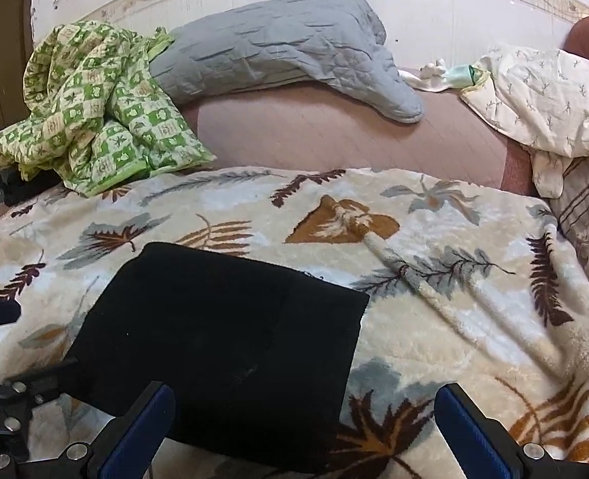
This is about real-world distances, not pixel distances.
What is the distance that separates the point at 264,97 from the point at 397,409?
58.3 cm

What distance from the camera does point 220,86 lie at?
57.6cm

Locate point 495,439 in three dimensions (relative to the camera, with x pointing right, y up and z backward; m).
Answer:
(0.056, -0.052, -0.060)

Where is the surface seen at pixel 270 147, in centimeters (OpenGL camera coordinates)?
(-4.7, 18.2, -60.6)

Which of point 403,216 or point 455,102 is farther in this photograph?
point 455,102

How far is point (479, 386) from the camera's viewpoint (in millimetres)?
184

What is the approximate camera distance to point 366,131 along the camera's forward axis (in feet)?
1.81

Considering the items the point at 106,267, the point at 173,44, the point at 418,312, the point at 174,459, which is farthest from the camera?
the point at 173,44

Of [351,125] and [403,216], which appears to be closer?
[403,216]

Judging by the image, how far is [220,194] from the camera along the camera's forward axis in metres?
0.47

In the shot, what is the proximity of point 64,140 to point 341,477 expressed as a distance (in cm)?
70.1

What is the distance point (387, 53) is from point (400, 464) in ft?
2.06

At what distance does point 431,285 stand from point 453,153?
35.2 centimetres

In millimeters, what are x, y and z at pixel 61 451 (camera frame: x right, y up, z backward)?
(-171, -139, -139)

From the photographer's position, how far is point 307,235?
1.210 feet

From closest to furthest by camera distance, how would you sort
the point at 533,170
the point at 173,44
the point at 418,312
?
the point at 418,312, the point at 533,170, the point at 173,44

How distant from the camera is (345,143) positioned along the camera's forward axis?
56.7 centimetres

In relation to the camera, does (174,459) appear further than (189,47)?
No

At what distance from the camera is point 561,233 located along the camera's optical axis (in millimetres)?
372

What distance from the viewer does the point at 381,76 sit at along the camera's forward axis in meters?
0.47

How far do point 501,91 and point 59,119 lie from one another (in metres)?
0.84

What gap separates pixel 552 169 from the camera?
42.9cm

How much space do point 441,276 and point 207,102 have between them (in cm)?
57.2
